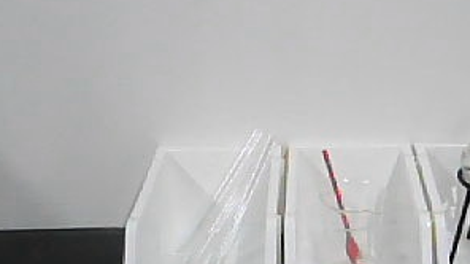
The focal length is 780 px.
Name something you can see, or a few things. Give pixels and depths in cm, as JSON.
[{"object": "clear glass tubes", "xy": [231, 204], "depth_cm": 97.2}]
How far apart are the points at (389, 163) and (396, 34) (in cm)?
16.3
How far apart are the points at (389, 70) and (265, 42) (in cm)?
15.3
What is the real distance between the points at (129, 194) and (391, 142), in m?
0.340
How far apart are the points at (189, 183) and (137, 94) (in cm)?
12.8
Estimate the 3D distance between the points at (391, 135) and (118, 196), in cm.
35.6
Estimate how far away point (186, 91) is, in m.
0.943
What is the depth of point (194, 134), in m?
0.967
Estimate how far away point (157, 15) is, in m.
0.902
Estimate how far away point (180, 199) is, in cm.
98.9
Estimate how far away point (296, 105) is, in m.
0.960
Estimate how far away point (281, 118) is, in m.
0.967
